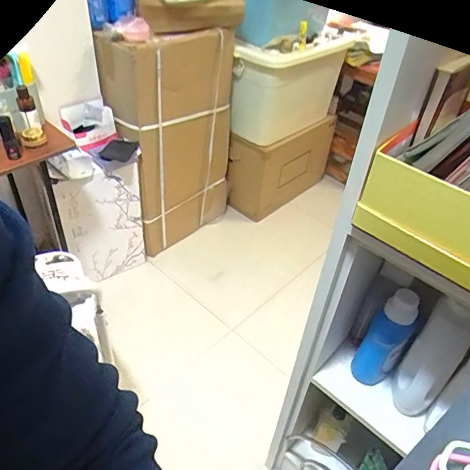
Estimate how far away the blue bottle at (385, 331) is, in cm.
80.1
